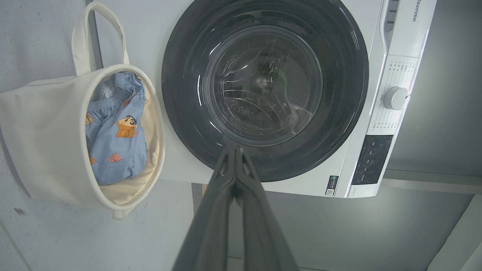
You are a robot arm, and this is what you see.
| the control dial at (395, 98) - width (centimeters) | 6.0 |
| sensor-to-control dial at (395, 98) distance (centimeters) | 45.6 |
